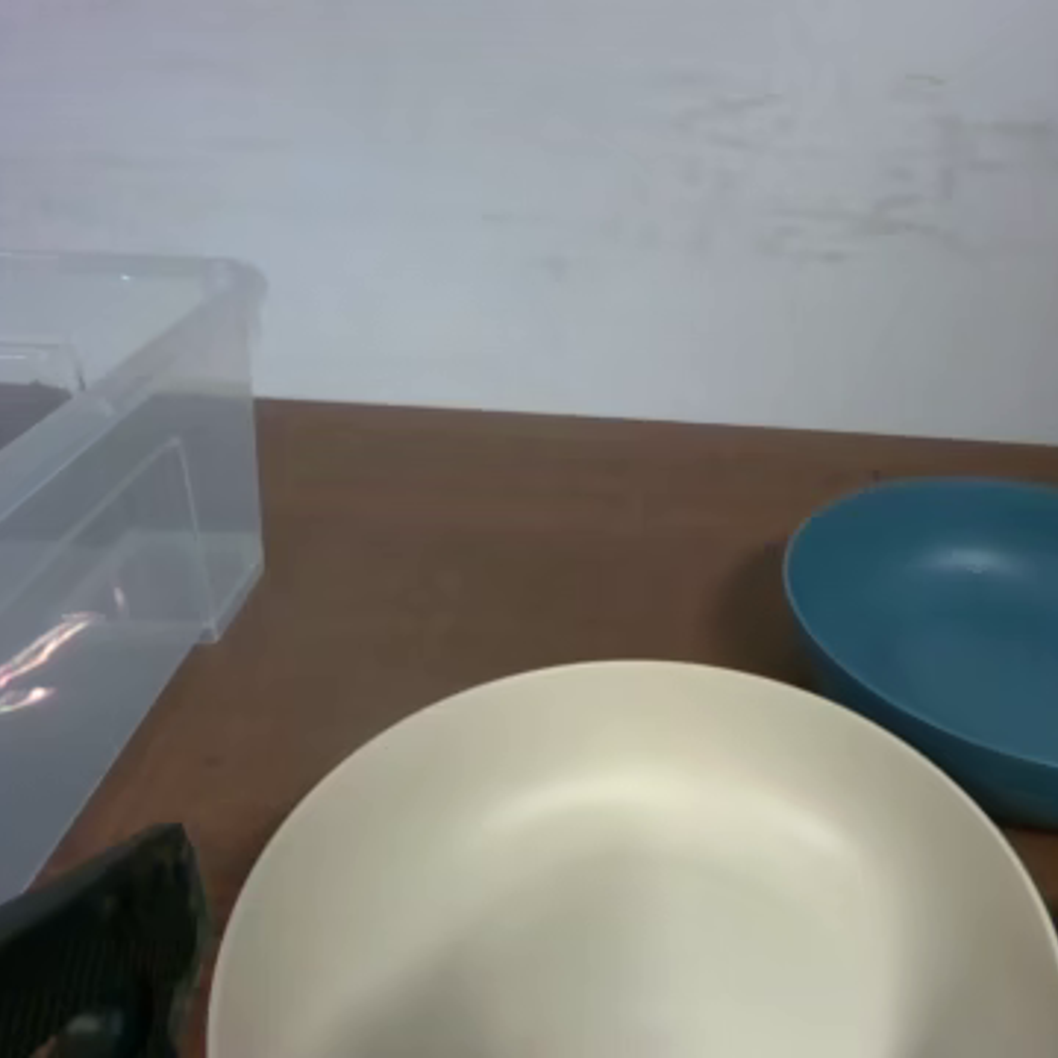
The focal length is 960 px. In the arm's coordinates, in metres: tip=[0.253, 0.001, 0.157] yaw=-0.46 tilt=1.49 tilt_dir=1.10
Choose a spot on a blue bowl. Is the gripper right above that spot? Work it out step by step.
Blue bowl: at (1038, 630)
Going straight down, the gripper lands: below the picture
Error right in the picture: about 0.179 m
Error up in the picture: about 0.292 m
Picture right, in the arm's axes = (cos(yaw), sin(yaw)) = (cos(-0.46), sin(-0.46)) = (0.896, -0.444)
Picture up, in the arm's axes = (-sin(yaw), cos(yaw)) = (0.444, 0.896)
Move = error right * picture right + error up * picture up = 0.179 * (0.896, -0.444) + 0.292 * (0.444, 0.896) = (0.290, 0.182) m
Target = tip + move = (0.253, 0.001) + (0.290, 0.182) = (0.543, 0.183) m
Distance to move = sqrt(0.290^2 + 0.182^2) = 0.342 m
Lined up (within 0.02 m)? 0.342 >= 0.02, so no
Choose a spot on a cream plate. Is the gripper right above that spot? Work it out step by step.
Cream plate: at (633, 862)
Going straight down, the gripper lands: below the picture
Error right in the picture: about -0.001 m
Error up in the picture: about 0.151 m
Picture right, in the arm's axes = (cos(yaw), sin(yaw)) = (cos(-0.46), sin(-0.46)) = (0.896, -0.444)
Picture up, in the arm's axes = (-sin(yaw), cos(yaw)) = (0.444, 0.896)
Move = error right * picture right + error up * picture up = -0.001 * (0.896, -0.444) + 0.151 * (0.444, 0.896) = (0.066, 0.136) m
Target = tip + move = (0.253, 0.001) + (0.066, 0.136) = (0.319, 0.137) m
Distance to move = sqrt(0.066^2 + 0.136^2) = 0.151 m
Lined up (within 0.02 m)? 0.151 >= 0.02, so no
